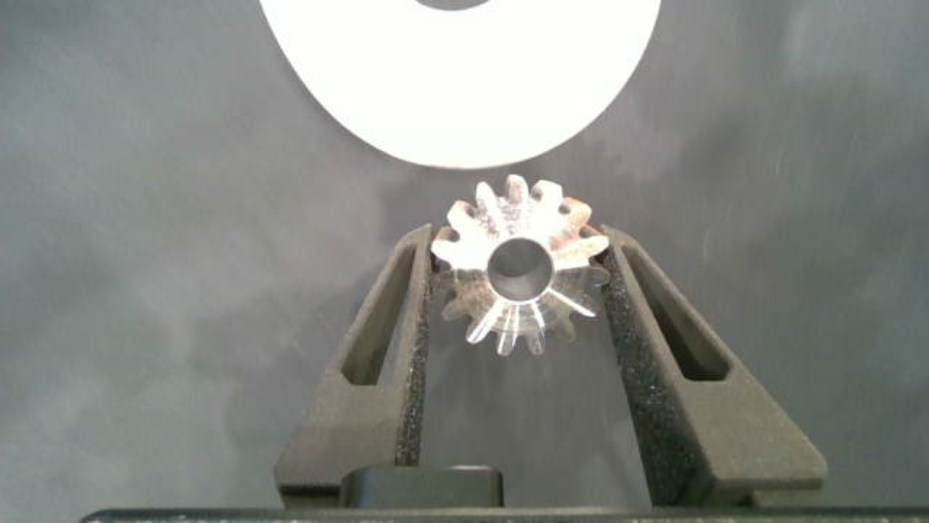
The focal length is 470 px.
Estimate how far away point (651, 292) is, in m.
0.099
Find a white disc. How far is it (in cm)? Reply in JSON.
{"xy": [466, 87], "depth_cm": 16.1}
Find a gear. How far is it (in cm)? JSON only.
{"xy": [537, 237], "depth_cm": 10.7}
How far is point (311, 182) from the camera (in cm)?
17.9
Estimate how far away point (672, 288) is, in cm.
9.6
